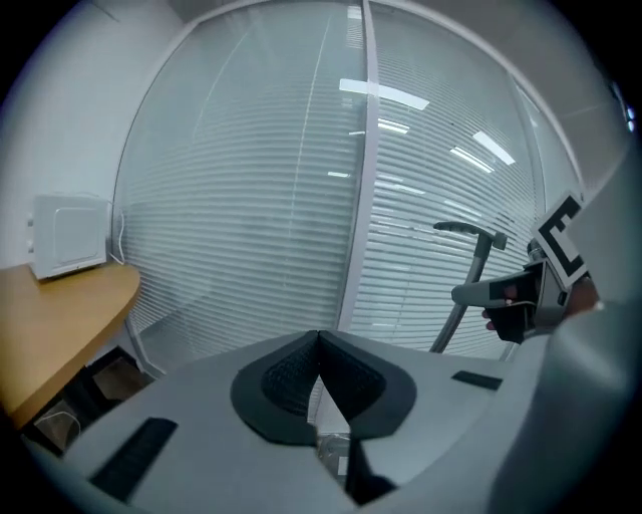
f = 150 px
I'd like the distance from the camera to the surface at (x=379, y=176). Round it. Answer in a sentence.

Its depth is about 0.33 metres.

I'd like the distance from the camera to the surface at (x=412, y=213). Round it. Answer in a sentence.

Its depth is about 0.34 metres.

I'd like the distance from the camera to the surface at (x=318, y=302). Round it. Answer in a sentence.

Its depth is about 0.37 metres.

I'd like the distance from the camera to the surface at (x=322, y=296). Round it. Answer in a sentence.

Its depth is about 0.36 metres.

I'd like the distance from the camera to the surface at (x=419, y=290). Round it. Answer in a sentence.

Its depth is about 0.37 metres.

